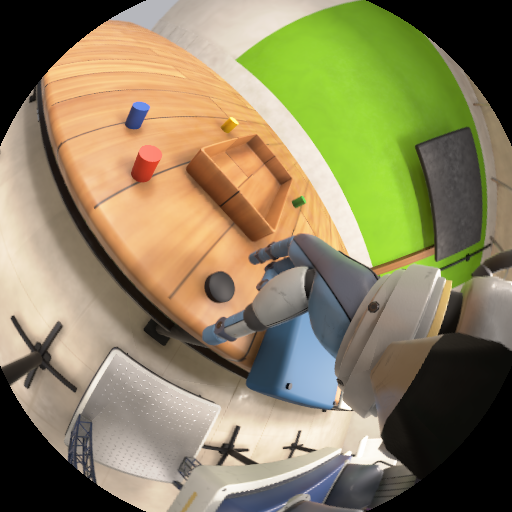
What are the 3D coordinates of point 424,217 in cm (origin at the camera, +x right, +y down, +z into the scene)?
(203.3, -46.5, 125.4)

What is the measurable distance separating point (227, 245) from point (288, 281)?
15.7 centimetres

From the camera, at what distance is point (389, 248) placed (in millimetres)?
1708

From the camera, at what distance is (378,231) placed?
1655mm

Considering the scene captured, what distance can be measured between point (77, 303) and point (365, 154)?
2.409m

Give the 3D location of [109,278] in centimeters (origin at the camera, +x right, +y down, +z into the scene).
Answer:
(-71.0, 10.9, 59.0)

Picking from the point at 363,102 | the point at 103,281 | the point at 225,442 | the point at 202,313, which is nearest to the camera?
the point at 202,313

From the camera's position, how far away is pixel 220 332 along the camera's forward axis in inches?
3.98

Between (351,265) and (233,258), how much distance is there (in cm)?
17.6

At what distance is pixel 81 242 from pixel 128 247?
83.1 centimetres

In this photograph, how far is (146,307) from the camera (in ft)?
1.587

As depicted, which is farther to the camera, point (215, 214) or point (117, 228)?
point (215, 214)

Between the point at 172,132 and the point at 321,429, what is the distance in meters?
3.136

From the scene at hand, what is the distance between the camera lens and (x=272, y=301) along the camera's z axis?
82mm

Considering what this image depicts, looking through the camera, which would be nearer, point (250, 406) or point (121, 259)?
point (121, 259)

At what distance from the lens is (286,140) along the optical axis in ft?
4.728

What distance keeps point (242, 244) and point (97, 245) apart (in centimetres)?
55.0

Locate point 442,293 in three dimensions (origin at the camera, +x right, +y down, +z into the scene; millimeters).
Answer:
(55, 11, 26)

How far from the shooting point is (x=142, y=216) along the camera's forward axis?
14.4 cm

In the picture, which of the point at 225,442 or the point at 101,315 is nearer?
the point at 101,315

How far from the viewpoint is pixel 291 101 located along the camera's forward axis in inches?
44.83

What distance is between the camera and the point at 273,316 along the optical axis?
8.3 centimetres

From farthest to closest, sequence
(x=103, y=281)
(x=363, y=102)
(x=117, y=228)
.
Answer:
1. (x=363, y=102)
2. (x=103, y=281)
3. (x=117, y=228)
